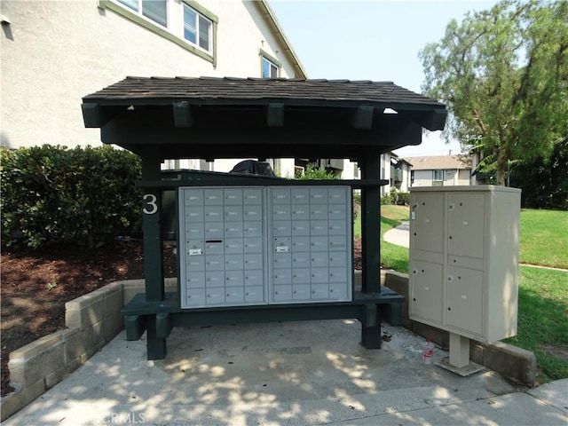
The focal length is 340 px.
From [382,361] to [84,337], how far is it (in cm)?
333

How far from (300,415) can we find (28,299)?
140 inches

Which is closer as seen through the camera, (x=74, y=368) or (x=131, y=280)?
(x=74, y=368)

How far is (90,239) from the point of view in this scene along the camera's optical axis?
18.7 feet

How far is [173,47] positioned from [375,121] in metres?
7.29

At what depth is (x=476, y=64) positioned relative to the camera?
1627cm

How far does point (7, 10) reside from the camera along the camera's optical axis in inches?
235

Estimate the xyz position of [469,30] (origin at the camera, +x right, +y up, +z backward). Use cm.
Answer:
(904, 891, -1661)

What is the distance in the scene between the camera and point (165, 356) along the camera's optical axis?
3.93 meters

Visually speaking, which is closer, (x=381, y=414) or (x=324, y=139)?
(x=381, y=414)

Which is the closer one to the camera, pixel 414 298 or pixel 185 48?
pixel 414 298

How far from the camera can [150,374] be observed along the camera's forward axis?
3.56 m

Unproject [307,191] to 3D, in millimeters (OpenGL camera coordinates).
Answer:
(274, 254, -3963)

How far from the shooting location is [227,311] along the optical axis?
3.79 m

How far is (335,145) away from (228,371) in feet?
9.13

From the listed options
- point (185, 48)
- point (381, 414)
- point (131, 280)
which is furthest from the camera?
point (185, 48)

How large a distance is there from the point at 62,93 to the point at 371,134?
6.11 m

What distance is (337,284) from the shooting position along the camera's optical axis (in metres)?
3.96

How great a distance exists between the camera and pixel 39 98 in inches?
246

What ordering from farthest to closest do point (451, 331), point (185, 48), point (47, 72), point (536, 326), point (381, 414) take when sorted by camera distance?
point (185, 48)
point (47, 72)
point (536, 326)
point (451, 331)
point (381, 414)

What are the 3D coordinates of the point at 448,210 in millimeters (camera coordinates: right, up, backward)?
(1763, 24, -3641)

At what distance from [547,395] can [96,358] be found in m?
4.58

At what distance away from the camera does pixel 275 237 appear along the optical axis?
393 centimetres
